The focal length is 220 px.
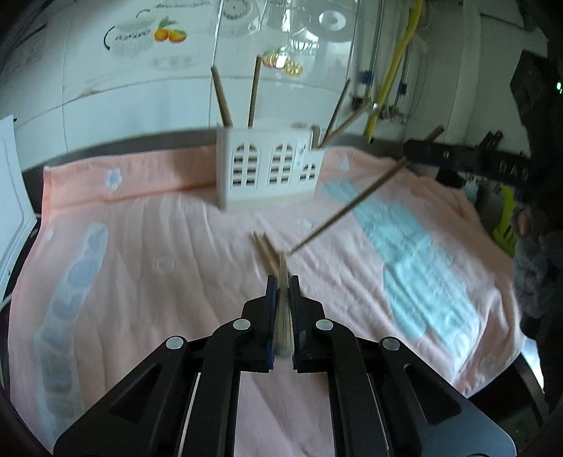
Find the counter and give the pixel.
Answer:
(507, 351)

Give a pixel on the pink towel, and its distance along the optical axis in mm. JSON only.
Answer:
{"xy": [140, 266], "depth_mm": 230}

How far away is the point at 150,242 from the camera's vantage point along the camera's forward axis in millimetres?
268

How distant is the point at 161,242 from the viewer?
272 millimetres

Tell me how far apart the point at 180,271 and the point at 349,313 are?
8.16 inches

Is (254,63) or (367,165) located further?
(367,165)

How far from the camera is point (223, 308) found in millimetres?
212

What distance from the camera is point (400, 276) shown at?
284 mm

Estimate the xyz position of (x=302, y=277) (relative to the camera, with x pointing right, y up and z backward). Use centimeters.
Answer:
(2.3, -6.2, -26.5)

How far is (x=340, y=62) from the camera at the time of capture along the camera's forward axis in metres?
0.409

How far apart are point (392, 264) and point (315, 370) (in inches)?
11.26

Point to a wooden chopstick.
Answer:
(283, 316)

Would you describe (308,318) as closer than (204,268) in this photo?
Yes

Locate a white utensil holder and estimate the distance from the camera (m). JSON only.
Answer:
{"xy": [269, 168], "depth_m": 0.341}

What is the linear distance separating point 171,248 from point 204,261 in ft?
0.177

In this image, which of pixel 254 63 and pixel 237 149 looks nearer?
pixel 237 149

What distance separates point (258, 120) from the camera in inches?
17.13

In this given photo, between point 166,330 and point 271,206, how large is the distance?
0.272m

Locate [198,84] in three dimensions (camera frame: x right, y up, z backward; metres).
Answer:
(-0.165, 0.277, -0.331)

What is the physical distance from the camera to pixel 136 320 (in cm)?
17.4

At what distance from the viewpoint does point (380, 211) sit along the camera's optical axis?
44.4cm
